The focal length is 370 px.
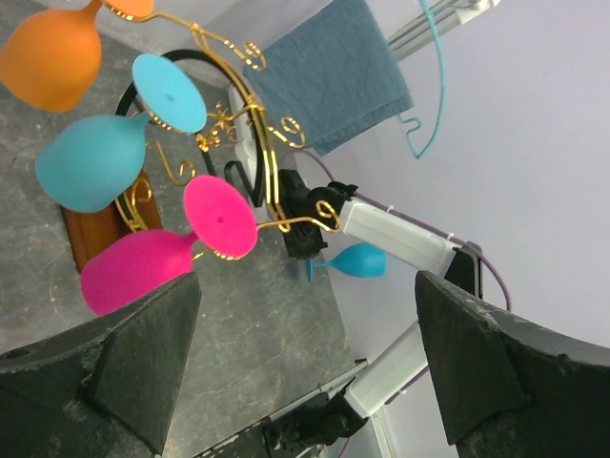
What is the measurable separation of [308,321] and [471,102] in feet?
2.005

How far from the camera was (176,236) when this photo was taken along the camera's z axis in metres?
0.348

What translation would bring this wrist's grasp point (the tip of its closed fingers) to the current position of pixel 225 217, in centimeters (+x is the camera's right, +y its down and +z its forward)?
(-6.9, -2.9, 16.2)

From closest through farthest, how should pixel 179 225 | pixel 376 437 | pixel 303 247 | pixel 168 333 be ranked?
pixel 168 333 < pixel 179 225 < pixel 303 247 < pixel 376 437

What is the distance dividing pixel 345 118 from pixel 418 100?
337 millimetres

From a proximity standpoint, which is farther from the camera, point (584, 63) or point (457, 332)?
point (584, 63)

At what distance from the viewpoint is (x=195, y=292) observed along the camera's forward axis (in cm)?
14.5

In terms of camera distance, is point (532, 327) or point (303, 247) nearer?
point (532, 327)

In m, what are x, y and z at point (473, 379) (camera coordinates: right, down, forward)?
(0.042, 0.039, 0.095)

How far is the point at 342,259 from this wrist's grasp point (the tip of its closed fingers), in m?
0.673

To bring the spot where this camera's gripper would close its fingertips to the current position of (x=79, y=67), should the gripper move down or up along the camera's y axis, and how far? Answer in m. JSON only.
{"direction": "up", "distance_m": 0.188}

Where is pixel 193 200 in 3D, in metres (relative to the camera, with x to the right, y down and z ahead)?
(-0.091, -0.021, 0.290)

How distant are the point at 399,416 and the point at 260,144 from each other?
79.7 cm

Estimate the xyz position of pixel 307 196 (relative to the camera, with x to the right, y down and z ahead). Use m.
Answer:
(-0.005, -0.051, 0.592)

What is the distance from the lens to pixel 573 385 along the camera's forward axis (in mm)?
58

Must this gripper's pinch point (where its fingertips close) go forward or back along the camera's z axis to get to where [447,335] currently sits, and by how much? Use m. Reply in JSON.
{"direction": "back", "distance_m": 0.037}

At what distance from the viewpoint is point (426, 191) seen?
34.66 inches

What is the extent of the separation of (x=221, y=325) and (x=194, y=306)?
0.511 meters

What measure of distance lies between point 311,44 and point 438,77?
0.400 m

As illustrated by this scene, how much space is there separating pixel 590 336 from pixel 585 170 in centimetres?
32.0

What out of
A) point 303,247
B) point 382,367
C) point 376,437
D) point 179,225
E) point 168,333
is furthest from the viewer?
point 376,437

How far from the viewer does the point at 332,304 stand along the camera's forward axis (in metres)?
0.923

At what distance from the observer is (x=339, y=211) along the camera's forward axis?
570 millimetres

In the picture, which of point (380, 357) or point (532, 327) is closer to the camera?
point (532, 327)

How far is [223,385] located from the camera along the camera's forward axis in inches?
23.03

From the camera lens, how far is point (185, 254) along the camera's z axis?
1.129 feet

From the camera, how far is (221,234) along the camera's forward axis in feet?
0.983
